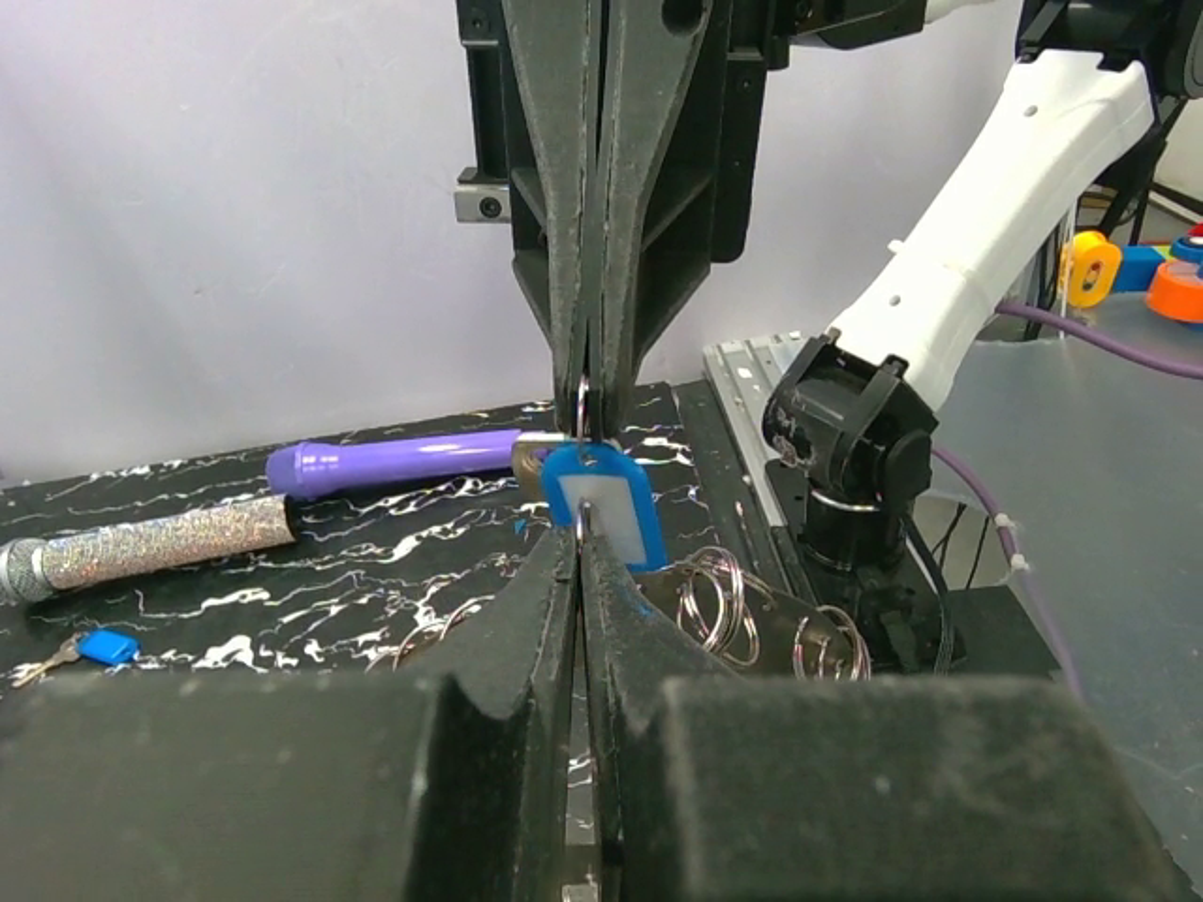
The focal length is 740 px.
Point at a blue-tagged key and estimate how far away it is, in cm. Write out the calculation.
Location: (594, 474)
Endpoints: (554, 520), (653, 496)
Apparent size = sqrt((653 - 554)^2 + (520 - 496)^2) = 102 px
True size: about 2.1 cm
Depth = focal length * true size / apparent size = 740 * 2.1 / 102 = 15.2 cm
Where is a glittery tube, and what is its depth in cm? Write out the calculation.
Location: (126, 549)
Endpoints: (42, 567), (285, 517)
Apparent size = sqrt((285 - 42)^2 + (567 - 517)^2) = 248 px
True size: about 18.5 cm
Depth = focal length * true size / apparent size = 740 * 18.5 / 248 = 55.2 cm
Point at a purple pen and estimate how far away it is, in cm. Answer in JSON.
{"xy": [307, 470], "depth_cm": 60.2}
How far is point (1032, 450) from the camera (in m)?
0.56
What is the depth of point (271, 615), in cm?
52.7
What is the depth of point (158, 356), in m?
0.68
